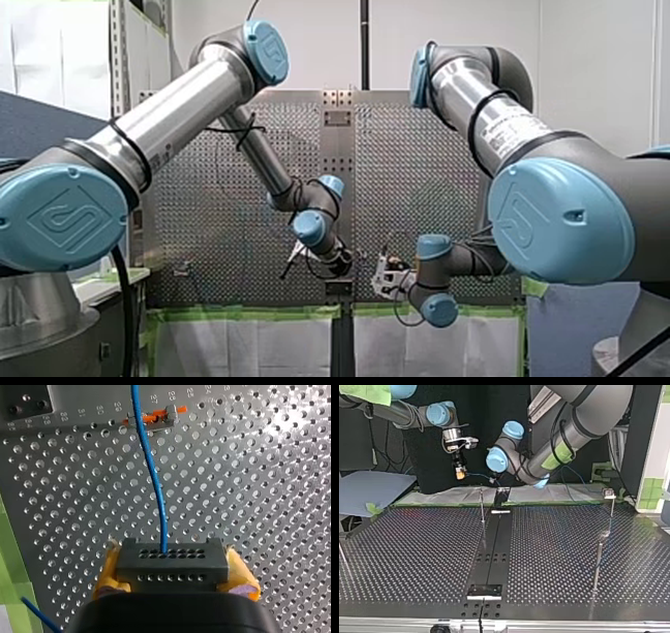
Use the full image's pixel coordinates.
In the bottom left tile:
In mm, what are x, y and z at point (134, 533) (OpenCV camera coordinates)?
(-38, 30, 378)

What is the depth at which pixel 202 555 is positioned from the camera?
12.1 cm

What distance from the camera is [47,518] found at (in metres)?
0.372

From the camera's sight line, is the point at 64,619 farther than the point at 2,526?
Yes

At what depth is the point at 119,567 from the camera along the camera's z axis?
11.8cm

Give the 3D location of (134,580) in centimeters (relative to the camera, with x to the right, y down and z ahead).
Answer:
(-1.2, 2.7, 11.8)

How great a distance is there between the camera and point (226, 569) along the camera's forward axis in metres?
0.114

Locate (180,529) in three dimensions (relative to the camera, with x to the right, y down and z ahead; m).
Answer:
(0.018, 0.025, 0.378)

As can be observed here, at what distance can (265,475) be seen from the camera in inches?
14.36

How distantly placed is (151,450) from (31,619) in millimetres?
267

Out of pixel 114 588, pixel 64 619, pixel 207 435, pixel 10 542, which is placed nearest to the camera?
pixel 114 588

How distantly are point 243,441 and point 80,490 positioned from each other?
19.5 cm

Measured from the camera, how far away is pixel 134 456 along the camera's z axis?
1.175ft

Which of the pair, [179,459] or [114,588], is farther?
[179,459]

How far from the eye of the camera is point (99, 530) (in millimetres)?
377

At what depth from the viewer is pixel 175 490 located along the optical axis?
1.204 feet

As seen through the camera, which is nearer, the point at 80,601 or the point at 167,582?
the point at 167,582

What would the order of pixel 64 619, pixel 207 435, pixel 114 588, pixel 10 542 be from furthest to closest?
pixel 64 619, pixel 10 542, pixel 207 435, pixel 114 588

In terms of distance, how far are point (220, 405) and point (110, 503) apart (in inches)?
6.59

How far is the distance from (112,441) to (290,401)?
202 mm

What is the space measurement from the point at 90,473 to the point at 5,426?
103 millimetres

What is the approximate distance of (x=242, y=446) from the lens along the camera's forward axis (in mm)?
357

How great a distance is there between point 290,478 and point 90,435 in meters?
0.235
